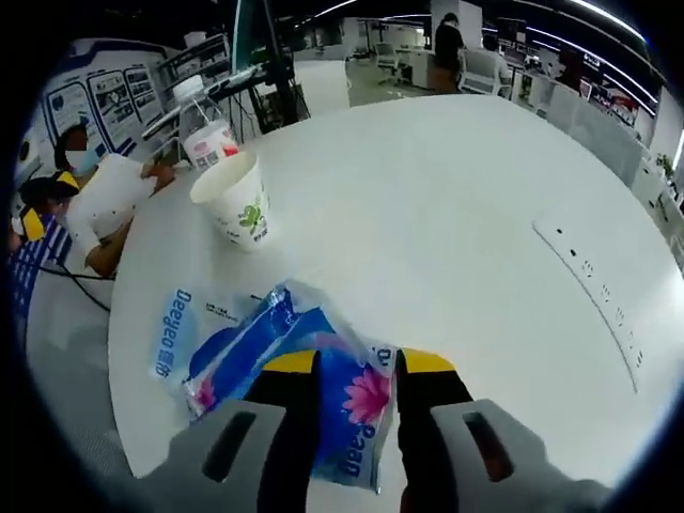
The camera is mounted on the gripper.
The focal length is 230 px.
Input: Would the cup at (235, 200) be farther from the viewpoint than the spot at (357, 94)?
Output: No
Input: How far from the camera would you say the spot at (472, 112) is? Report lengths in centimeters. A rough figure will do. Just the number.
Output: 43
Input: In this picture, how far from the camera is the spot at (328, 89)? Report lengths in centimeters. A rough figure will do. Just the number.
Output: 152
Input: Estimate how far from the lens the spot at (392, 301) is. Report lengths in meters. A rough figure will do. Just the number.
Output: 0.17
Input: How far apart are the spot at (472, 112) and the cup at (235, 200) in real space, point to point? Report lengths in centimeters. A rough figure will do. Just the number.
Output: 57
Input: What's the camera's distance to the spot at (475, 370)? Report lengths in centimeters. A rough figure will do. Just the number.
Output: 13
